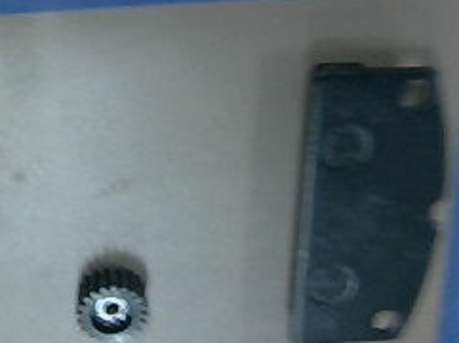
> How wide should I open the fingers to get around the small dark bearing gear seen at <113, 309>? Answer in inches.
0.9
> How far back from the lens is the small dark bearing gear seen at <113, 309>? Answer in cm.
27.6
